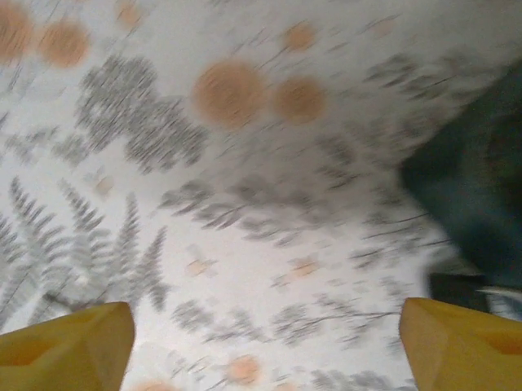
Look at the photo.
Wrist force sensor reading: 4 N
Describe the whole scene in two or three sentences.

A pale surface printed with grey leaves, ferns and orange flowers or dots fills most of the view. A dark, blue-green object sits at the right edge with a smaller black item just below it. Two yellow-orange gripper fingers reach in from the bottom corners.

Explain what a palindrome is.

A palindrome is a word or phrase that reads the same forwards and backwards, such as "level".

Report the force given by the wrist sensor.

4 N

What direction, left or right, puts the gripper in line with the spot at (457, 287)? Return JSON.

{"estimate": "right"}

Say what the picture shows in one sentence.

A gripper with two yellowish fingers is over a leaf-patterned surface, with a dark object partly in view on the right.

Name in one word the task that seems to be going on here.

Unclear

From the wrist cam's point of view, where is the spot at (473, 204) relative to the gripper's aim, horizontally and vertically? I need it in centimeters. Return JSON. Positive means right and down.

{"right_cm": 8.3, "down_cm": -1.5}

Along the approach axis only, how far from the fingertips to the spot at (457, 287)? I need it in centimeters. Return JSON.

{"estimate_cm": 5.7}

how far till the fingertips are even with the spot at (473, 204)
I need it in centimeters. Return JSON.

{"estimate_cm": 4.2}

